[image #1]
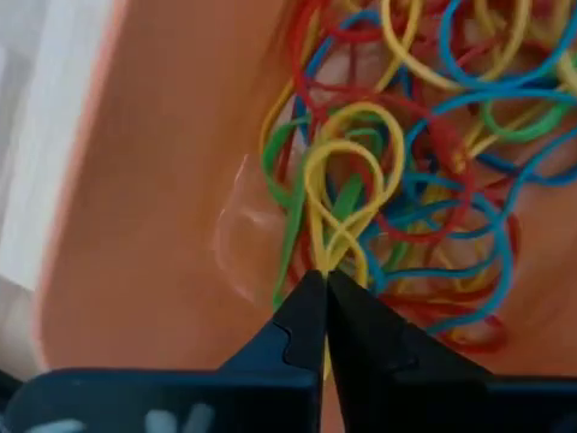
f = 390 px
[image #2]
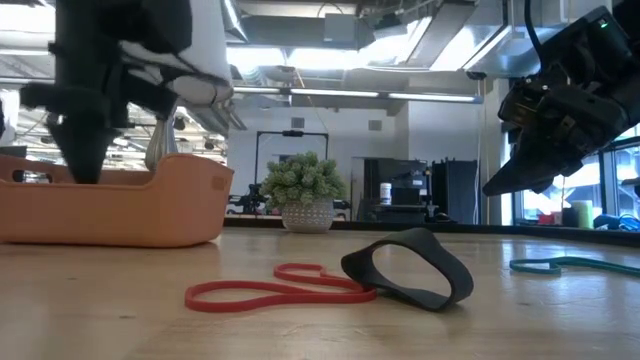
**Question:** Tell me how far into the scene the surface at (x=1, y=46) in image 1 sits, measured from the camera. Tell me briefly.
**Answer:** Roughly 0.15 m from the viewpoint.

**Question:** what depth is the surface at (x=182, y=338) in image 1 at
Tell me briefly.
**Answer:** 0.12 m.

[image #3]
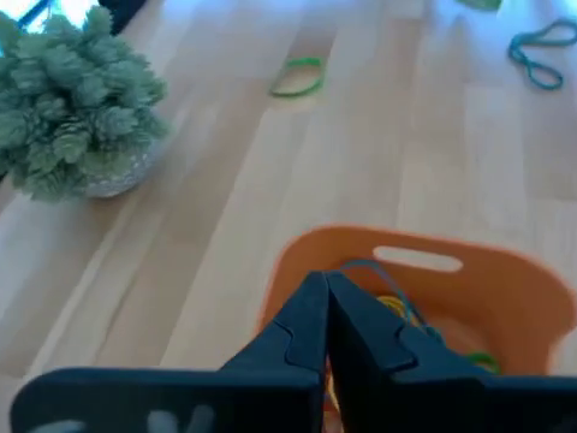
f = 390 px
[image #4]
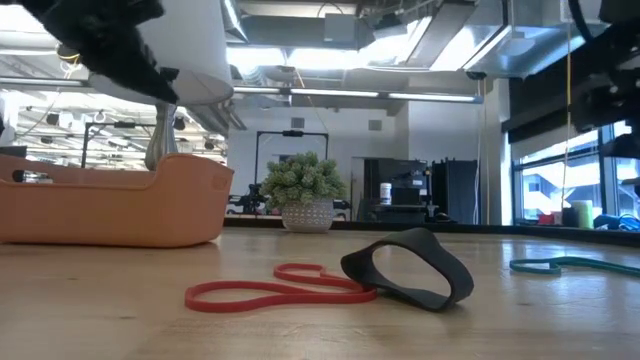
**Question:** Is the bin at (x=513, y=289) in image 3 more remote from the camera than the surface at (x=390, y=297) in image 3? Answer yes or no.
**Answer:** No.

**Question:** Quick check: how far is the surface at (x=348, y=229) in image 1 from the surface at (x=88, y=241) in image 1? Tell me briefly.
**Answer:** ~0.07 m

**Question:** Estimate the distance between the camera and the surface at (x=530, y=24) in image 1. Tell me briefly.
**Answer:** About 0.11 m.

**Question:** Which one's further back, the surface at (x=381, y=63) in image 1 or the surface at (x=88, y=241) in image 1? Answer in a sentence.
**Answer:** The more distant is the surface at (x=381, y=63) in image 1.

